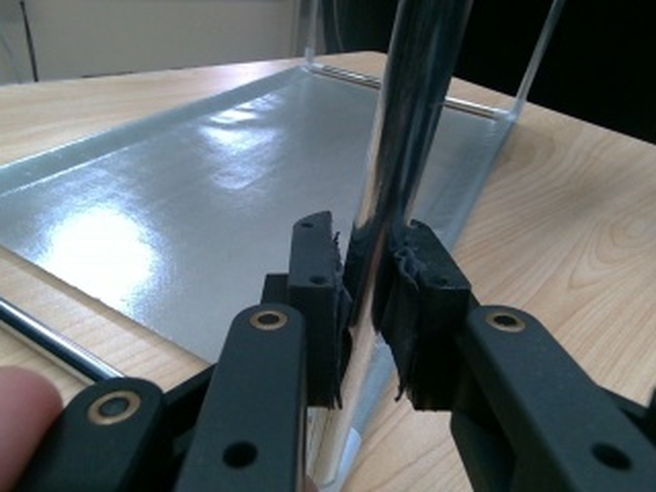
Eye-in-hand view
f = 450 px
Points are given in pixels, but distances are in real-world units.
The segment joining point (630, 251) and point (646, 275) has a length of 2.6 cm.
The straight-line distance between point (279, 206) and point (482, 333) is 23.3 cm.
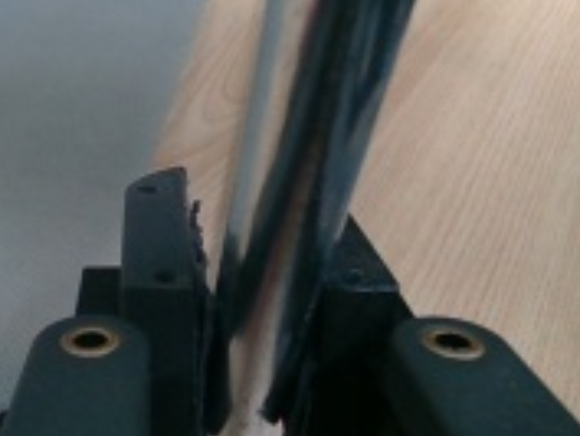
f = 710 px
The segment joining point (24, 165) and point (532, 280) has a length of 14.2 cm.
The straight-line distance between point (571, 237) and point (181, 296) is 17.2 cm.
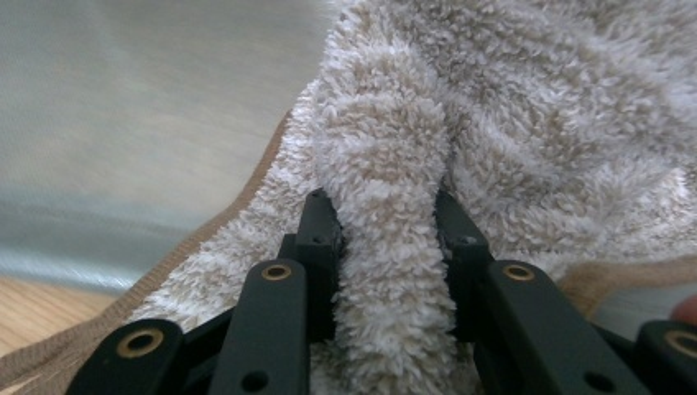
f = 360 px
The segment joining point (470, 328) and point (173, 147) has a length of 13.0 cm.
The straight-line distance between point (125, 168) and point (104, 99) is 4.6 cm.
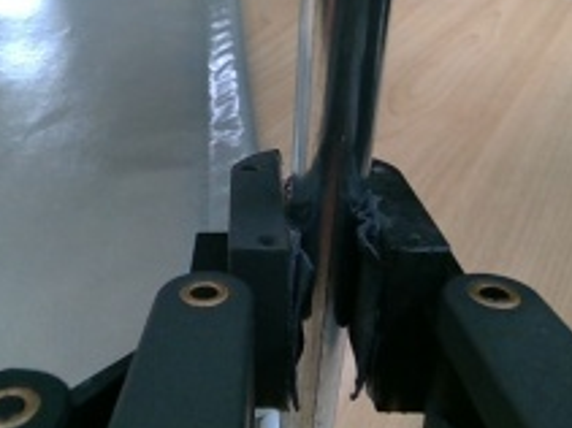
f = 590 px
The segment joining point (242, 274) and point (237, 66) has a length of 27.6 cm.
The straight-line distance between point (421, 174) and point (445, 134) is 3.8 cm.
